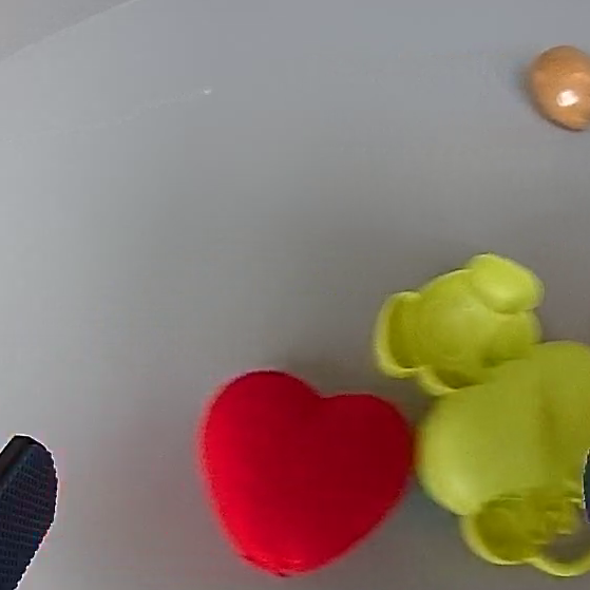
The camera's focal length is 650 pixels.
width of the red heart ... 1.8 inches
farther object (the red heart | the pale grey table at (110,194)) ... the pale grey table
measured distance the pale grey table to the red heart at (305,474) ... 5.0 inches
